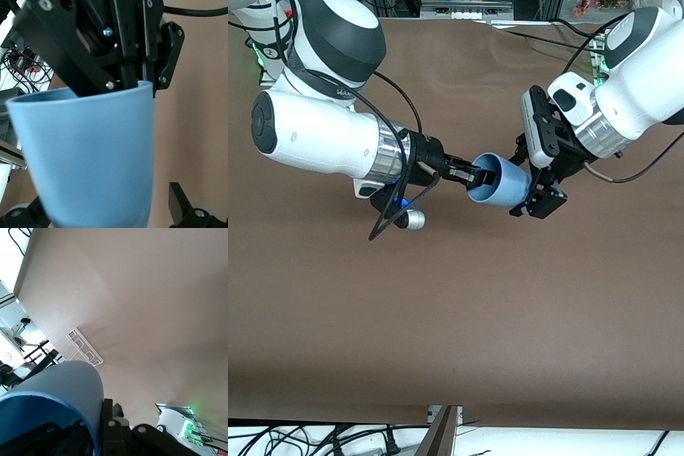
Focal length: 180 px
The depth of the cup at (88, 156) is 3.8 in.
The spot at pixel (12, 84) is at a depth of 32.6 in.
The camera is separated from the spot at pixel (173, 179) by 19.5 in.
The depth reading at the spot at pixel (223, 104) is 22.6 in.
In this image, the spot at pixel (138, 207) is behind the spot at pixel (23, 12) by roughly 1.2 in.
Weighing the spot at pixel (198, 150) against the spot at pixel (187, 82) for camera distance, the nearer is the spot at pixel (198, 150).
